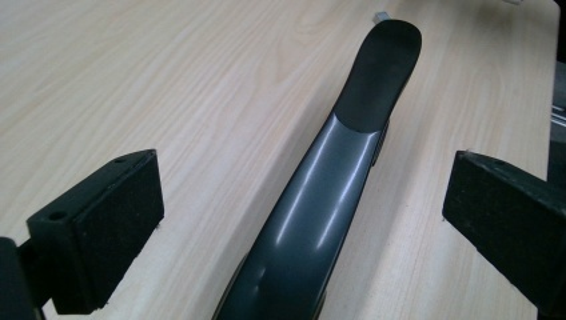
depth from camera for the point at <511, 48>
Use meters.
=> about 0.311 meters
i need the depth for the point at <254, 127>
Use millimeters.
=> about 249 millimeters
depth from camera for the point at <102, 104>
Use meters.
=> about 0.256 meters
